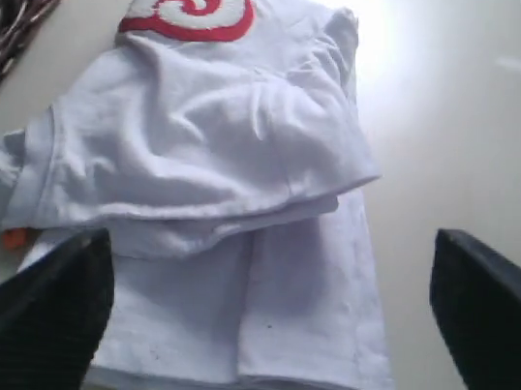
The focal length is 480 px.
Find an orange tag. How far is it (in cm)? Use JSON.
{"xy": [15, 237], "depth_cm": 27.0}
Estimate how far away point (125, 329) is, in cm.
24.3
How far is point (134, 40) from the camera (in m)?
0.32
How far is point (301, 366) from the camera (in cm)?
22.9
